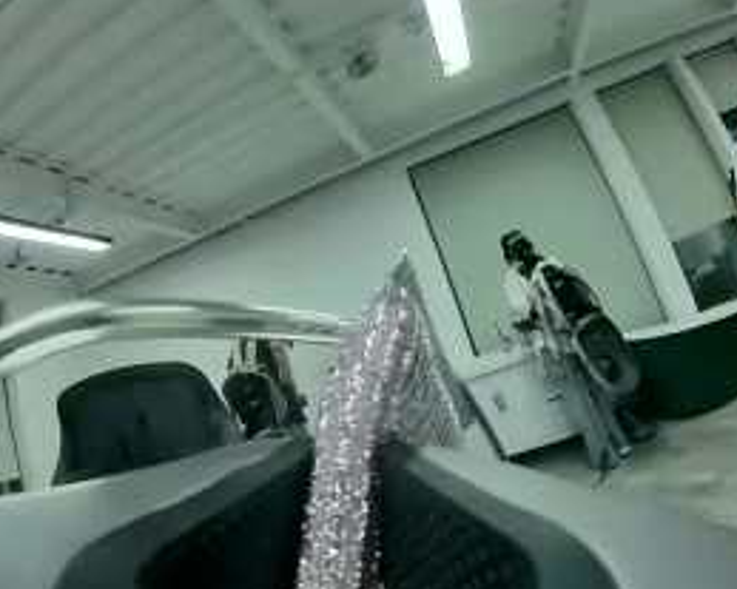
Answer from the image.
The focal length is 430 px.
Guess how far the spot at (456, 27) is from the lens.
6.5 feet
How far does the spot at (456, 27) sit from the spot at (547, 220)?
6.3 feet
Estimate the distance from the camera to the spot at (311, 66).
7.3 feet
Quick check: how far is the spot at (149, 268) from the spot at (658, 123)?
17.1 feet
Could you work out the distance between the spot at (670, 211) and the spot at (311, 66)?
9.9 feet
Compute the depth of the spot at (658, 123) in camera coordinates.
10.2 feet
depth of the spot at (670, 211)
10.1 feet
Please tell me whether the spot at (547, 220) or the spot at (149, 268) is farther from the camera.
the spot at (149, 268)
